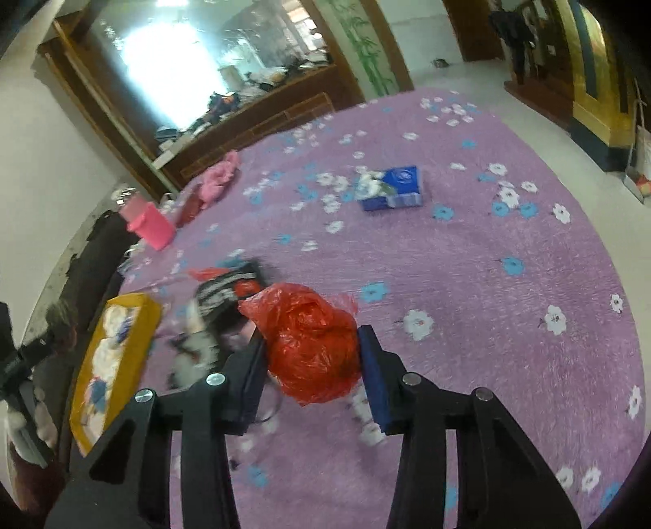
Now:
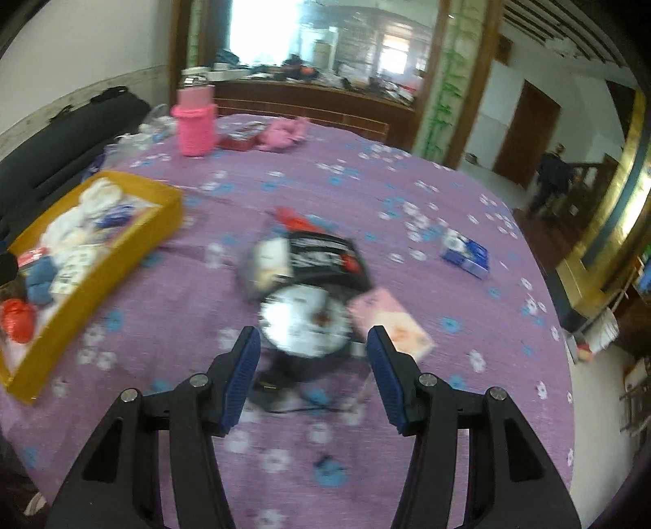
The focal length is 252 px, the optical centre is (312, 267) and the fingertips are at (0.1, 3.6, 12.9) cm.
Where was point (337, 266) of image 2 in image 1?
[228, 299]
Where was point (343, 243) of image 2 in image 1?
[236, 273]
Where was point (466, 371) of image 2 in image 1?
[399, 346]
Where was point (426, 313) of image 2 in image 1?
[340, 292]
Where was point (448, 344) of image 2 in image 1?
[371, 320]
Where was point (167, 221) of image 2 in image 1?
[147, 316]
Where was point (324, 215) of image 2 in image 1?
[245, 244]
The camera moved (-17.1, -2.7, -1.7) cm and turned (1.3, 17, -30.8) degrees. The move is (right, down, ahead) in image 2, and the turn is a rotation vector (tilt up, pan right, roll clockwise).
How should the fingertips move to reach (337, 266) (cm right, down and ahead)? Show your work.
Same point in image 1: (228, 299)
Lens distortion: small
With the camera's turn undone = (228, 299) rotated by (-1.3, -17, 30.8) degrees = (129, 233)
Disparity in x = 129 - 337 = -208 px
Pixels from centre = 129 - 312 = -183 px
Depth = (focal length · move right - pixels from centre · move ahead) / disparity = (252 · (-17.1) - (-183) · (-1.7)) / (-208) = (-4309.2 - 311.1) / (-208) = -4620.3 / (-208) = 22.2 cm
Right of the camera = (x - centre x) · depth / focal length = (337 - 312) · 22.2 / 252 = 2.2 cm
Down from the camera = (y - centre y) · depth / focal length = (266 - 267) · 22.2 / 252 = -0.1 cm
Offset = (right, down, depth) - fingertips = (2.2, -0.1, 22.2) - (0.1, 3.6, 12.9) = (2.1, -3.7, 9.3) cm
Between the fingers? no
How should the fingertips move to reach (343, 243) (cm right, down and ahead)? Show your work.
Same point in image 1: (236, 273)
Lens distortion: small
With the camera's turn undone = (236, 273) rotated by (-1.3, -17, 30.8) degrees = (155, 213)
Disparity in x = 155 - 343 = -188 px
Pixels from centre = 155 - 312 = -157 px
Depth = (focal length · move right - pixels from centre · move ahead) / disparity = (252 · (-17.1) - (-157) · (-1.7)) / (-188) = (-4309.2 - 266.9) / (-188) = -4576.1 / (-188) = 24.3 cm
Right of the camera = (x - centre x) · depth / focal length = (343 - 312) · 24.3 / 252 = 3.0 cm
Down from the camera = (y - centre y) · depth / focal length = (243 - 267) · 24.3 / 252 = -2.3 cm
Offset = (right, down, depth) - fingertips = (3.0, -2.3, 24.3) - (0.1, 3.6, 12.9) = (2.9, -5.9, 11.4) cm
Between the fingers? no
